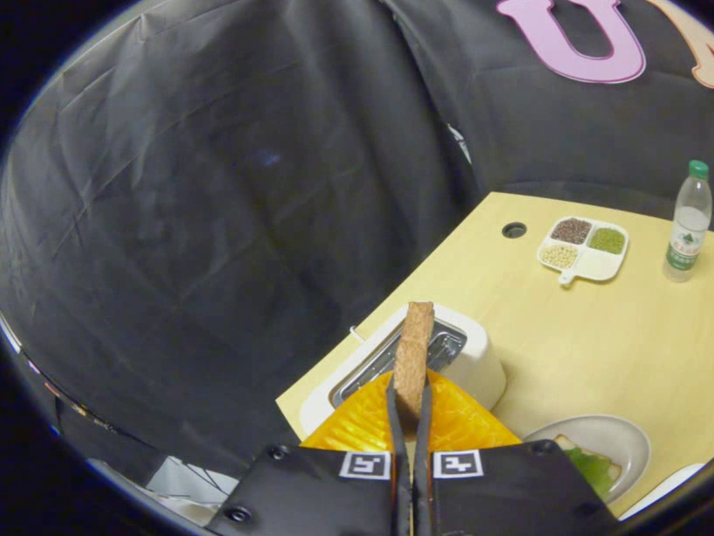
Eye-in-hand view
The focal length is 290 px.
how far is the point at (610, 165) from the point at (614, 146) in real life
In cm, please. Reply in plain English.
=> It comes to 6.1 centimetres.
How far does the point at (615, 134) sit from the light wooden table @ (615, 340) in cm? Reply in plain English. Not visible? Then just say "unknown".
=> About 50.4 centimetres, straight-line.
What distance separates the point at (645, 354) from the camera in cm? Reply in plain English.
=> It's roughly 21.2 centimetres from the lens.
